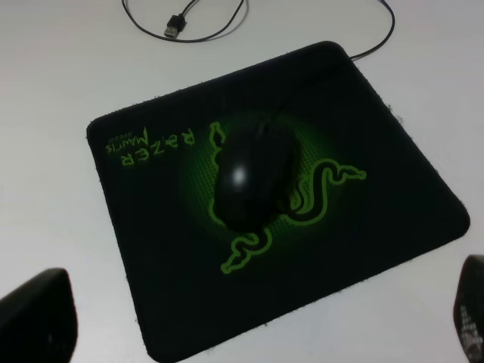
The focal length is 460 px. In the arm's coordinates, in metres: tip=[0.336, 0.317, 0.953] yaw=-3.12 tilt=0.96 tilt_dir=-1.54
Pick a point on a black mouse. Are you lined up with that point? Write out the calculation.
Black mouse: pixel (253, 176)
Spot straight below the gripper: below the image
Offset right in the image ≈ -0.001 m
Offset up in the image ≈ 0.159 m
Image right, in the arm's axes = (cos(yaw), sin(yaw)) = (cos(-3.12), sin(-3.12)) = (-1.000, -0.022)
Image up, in the arm's axes = (-sin(yaw), cos(yaw)) = (0.022, -1.000)
Move = offset right × image right + offset up × image up = -0.001 × (-1.000, -0.022) + 0.159 × (0.022, -1.000) = (0.004, -0.159) m
Goal = tip + move = (0.336, 0.317) + (0.004, -0.159) = (0.340, 0.158) m
Length of the move = √(0.004² + (-0.159)²) = 0.159 m
Lined up (within 0.02 m)? 0.159 ≥ 0.02, so no
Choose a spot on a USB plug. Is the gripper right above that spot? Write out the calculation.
USB plug: pixel (175, 26)
Spot straight below the gripper: below the image
Offset right in the image ≈ -0.083 m
Offset up in the image ≈ 0.379 m
Image right, in the arm's axes = (cos(yaw), sin(yaw)) = (cos(-3.12), sin(-3.12)) = (-1.000, -0.022)
Image up, in the arm's axes = (-sin(yaw), cos(yaw)) = (0.022, -1.000)
Move = offset right × image right + offset up × image up = -0.083 × (-1.000, -0.022) + 0.379 × (0.022, -1.000) = (0.091, -0.377) m
Goal = tip + move = (0.336, 0.317) + (0.091, -0.377) = (0.427, -0.060) m
Length of the move = √(0.091² + (-0.377)²) = 0.388 m
Lined up (within 0.02 m)? 0.388 ≥ 0.02, so no
